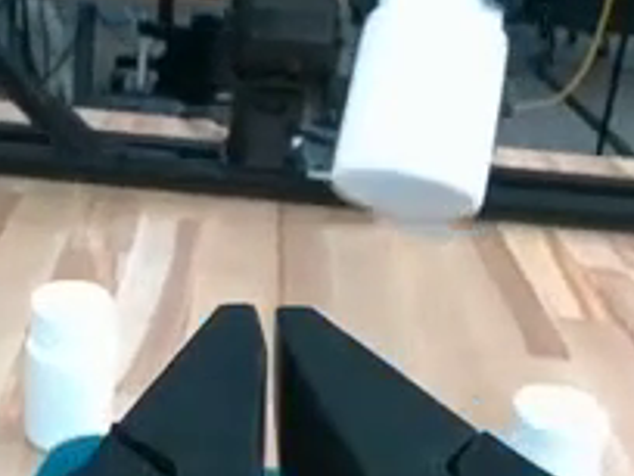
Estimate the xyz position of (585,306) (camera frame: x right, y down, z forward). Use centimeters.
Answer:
(16.8, 4.2, 67.3)

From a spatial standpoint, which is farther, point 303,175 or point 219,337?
point 303,175

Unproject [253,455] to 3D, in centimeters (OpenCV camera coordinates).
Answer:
(-0.5, 1.5, 7.3)

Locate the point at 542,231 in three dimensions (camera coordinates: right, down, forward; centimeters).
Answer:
(16.5, -0.6, 78.5)

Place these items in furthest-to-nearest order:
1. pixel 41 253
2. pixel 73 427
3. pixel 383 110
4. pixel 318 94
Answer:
pixel 318 94 → pixel 41 253 → pixel 73 427 → pixel 383 110

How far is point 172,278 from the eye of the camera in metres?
0.632

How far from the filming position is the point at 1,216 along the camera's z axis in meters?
0.683

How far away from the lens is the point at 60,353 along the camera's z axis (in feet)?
1.418

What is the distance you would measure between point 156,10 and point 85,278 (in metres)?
1.184

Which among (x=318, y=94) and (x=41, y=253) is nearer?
(x=41, y=253)

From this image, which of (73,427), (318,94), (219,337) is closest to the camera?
(219,337)

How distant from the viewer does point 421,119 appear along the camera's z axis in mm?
262

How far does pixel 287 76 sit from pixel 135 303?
0.755 feet

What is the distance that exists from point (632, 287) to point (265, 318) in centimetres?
26.4

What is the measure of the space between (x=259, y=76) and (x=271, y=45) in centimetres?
3.4

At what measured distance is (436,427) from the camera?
78mm

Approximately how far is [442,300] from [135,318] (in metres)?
0.198

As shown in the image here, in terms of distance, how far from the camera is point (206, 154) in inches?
31.23

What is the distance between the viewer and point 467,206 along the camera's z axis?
10.65 inches

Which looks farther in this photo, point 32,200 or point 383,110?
point 32,200

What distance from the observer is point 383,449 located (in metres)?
0.075

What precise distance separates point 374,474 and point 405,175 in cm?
19.3

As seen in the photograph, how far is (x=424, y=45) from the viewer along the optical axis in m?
0.266
